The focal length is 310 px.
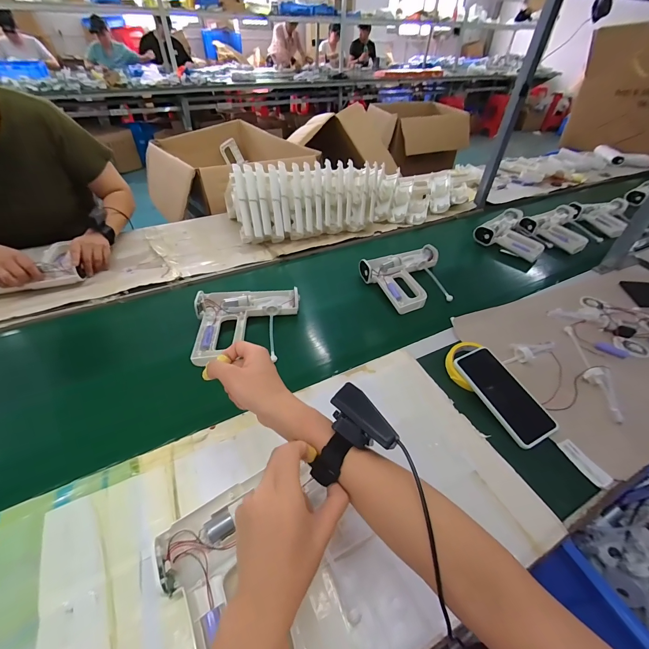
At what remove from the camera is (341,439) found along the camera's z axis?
0.957 feet

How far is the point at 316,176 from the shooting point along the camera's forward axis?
958mm

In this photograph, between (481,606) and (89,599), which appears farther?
(89,599)

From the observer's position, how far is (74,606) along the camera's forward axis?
13.26 inches

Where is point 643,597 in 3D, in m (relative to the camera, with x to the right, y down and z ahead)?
(0.468, 0.399, 0.459)

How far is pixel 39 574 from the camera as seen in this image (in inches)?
13.81

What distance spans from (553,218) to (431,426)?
104.1 cm

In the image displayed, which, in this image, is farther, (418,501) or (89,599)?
(89,599)

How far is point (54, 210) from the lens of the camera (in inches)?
34.41

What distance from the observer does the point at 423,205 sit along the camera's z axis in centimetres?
112.8

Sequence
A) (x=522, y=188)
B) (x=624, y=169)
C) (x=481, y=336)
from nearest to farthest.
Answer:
(x=481, y=336)
(x=522, y=188)
(x=624, y=169)

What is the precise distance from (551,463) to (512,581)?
12.26 inches

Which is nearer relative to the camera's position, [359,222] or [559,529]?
[559,529]

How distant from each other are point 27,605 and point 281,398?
1.151ft

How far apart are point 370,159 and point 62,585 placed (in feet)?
7.650

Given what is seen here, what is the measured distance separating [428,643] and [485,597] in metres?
0.157

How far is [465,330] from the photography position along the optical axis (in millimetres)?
790

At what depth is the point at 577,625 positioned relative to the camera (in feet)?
0.713

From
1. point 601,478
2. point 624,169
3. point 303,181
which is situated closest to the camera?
point 601,478

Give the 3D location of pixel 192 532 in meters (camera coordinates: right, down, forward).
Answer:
(-0.156, 0.246, 0.371)

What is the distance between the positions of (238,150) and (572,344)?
1740 millimetres

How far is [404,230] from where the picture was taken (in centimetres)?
106.9

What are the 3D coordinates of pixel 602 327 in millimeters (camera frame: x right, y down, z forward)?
(588, 6, 663)
